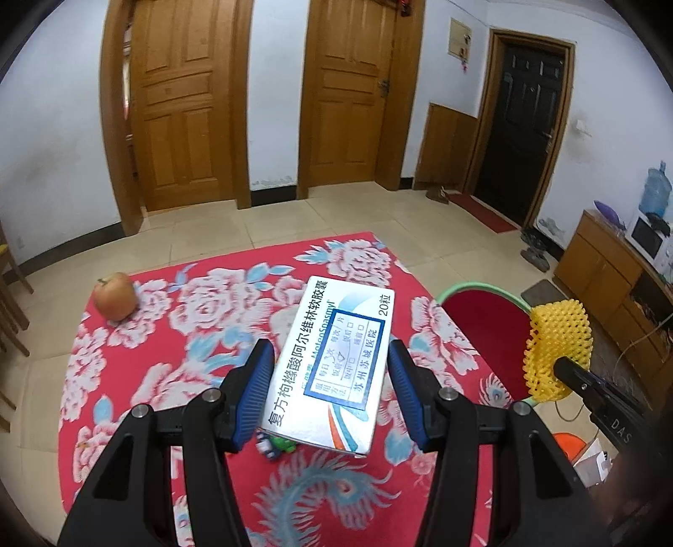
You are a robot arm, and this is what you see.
Question: need width of the white box near 323,396
Answer in centimetres. Format: JSON
Answer: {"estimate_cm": 4.6}

